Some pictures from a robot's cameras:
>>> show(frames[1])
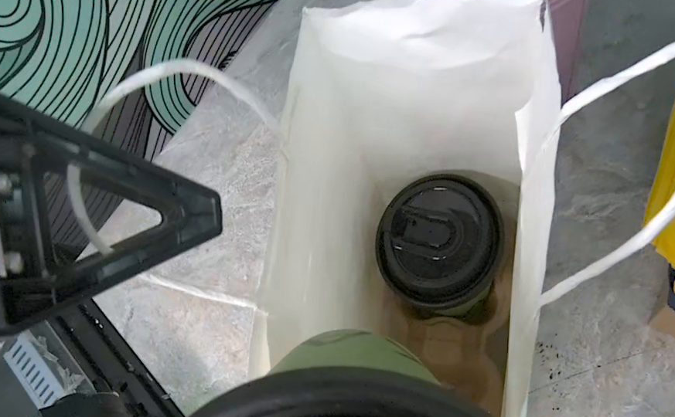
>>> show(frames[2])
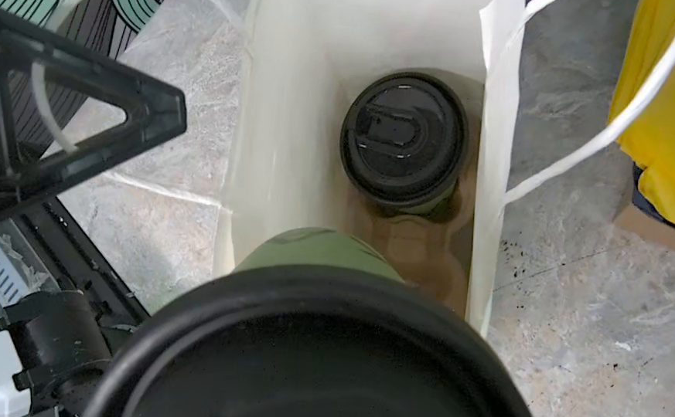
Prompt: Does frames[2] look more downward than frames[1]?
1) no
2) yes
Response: 2) yes

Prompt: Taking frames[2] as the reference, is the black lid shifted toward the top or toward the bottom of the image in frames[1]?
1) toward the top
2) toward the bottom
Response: 2) toward the bottom

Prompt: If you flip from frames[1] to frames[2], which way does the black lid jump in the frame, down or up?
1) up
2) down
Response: 1) up

